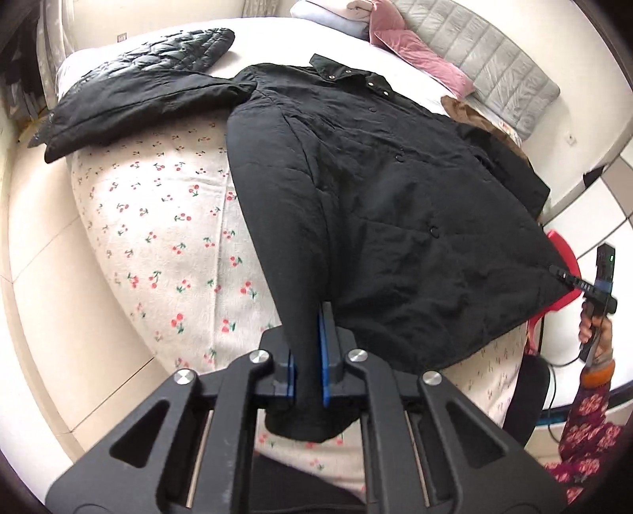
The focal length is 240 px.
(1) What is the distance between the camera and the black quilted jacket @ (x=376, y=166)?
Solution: approximately 35.3 centimeters
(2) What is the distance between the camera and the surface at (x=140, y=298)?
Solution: approximately 18.7 centimeters
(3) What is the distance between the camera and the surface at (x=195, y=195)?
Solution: approximately 25.5 centimeters
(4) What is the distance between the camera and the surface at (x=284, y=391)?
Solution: approximately 6.9 centimeters
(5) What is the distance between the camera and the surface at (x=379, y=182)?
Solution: approximately 33.3 centimeters
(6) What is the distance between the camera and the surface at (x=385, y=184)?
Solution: approximately 33.0 centimeters
